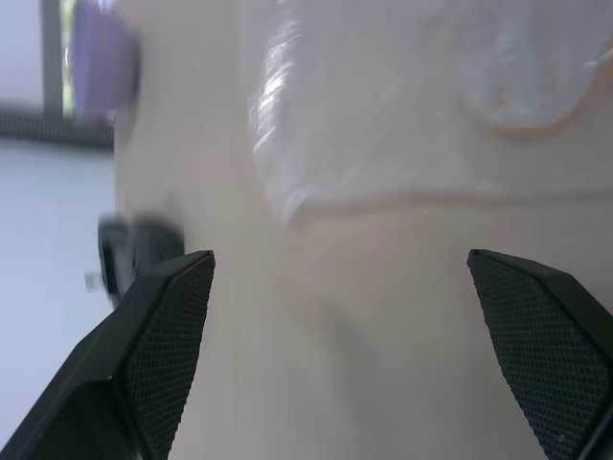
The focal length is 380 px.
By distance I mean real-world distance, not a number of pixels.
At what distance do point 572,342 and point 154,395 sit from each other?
0.07 metres

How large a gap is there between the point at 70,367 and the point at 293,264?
117 mm

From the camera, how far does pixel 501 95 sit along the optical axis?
9.3 cm

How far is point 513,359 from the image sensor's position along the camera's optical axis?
0.268 ft

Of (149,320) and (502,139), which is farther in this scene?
(502,139)

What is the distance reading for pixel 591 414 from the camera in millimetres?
62

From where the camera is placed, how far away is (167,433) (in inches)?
2.76

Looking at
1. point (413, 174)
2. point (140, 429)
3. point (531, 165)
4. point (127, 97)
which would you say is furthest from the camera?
point (127, 97)

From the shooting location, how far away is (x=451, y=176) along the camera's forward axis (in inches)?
4.09

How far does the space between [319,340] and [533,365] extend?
3.73 inches

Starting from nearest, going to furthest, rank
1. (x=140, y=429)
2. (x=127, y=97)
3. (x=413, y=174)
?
(x=140, y=429), (x=413, y=174), (x=127, y=97)

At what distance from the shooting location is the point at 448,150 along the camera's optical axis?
0.342 feet

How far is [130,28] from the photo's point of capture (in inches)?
13.62

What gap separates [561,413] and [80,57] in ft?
1.44

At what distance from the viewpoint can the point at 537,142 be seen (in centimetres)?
8.7

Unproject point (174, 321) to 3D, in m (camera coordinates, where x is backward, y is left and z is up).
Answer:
(-0.073, 0.025, -0.017)

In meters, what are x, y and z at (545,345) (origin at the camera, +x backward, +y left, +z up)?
(-0.071, -0.045, -0.021)

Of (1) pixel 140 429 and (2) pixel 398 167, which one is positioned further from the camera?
(2) pixel 398 167

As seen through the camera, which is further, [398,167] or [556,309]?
[398,167]

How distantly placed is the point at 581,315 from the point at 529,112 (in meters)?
0.05

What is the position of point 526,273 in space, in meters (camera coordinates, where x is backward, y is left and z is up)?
(-0.077, -0.045, -0.008)

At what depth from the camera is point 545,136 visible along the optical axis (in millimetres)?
86

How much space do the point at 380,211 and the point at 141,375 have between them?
8.9cm
